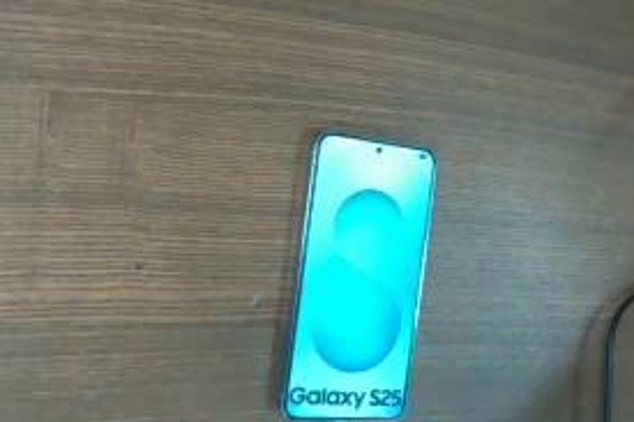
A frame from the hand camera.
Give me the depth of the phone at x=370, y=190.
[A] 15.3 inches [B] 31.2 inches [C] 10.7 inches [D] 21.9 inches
[A] 15.3 inches
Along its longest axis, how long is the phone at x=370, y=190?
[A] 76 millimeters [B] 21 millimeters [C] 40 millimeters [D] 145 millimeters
[D] 145 millimeters
